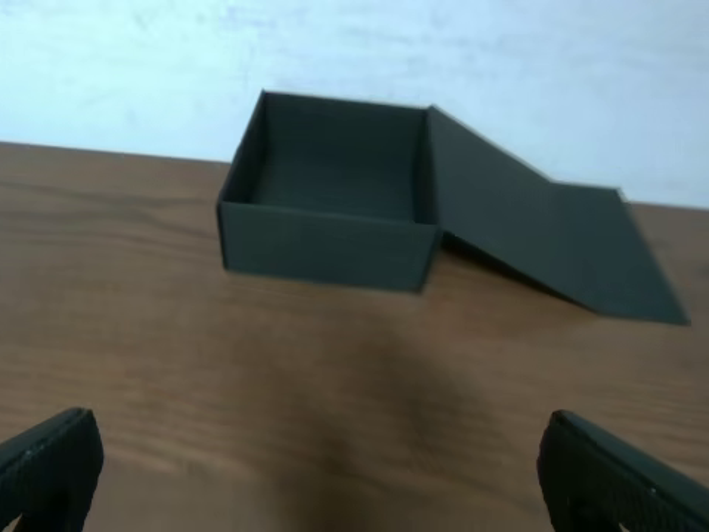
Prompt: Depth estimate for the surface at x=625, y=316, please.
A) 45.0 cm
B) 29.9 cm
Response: A)

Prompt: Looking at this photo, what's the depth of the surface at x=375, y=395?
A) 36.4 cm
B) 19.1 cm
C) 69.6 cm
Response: A)

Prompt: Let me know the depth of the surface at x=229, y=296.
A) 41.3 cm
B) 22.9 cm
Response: A)

